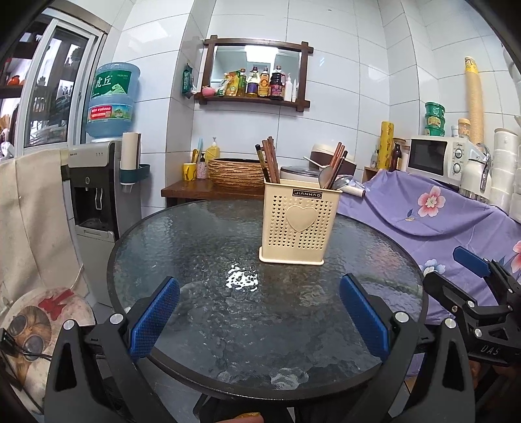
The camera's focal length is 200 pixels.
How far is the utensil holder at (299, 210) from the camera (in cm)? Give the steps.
True size: about 13.1 cm
Edge pixels: (263, 219), (332, 225)
Size in pixels = sqrt((332 - 263)^2 + (225 - 219)^2) = 69 px
Distance = focal length * true size / size in pixels = 200 * 13.1 / 69 = 38.0 cm
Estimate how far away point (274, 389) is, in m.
0.145
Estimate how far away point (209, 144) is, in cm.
128.2
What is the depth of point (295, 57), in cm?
107.5
